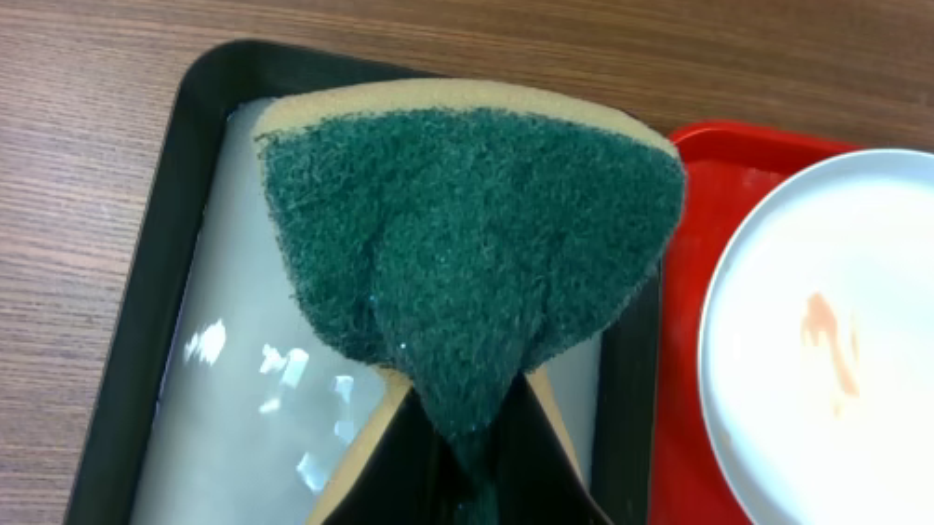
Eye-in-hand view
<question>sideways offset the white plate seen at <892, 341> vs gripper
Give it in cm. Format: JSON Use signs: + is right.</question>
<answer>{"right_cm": 19.1}</answer>
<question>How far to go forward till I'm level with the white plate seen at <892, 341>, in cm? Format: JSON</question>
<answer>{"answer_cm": 14.5}</answer>
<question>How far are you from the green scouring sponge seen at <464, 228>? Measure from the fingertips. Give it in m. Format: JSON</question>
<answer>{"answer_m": 0.036}</answer>
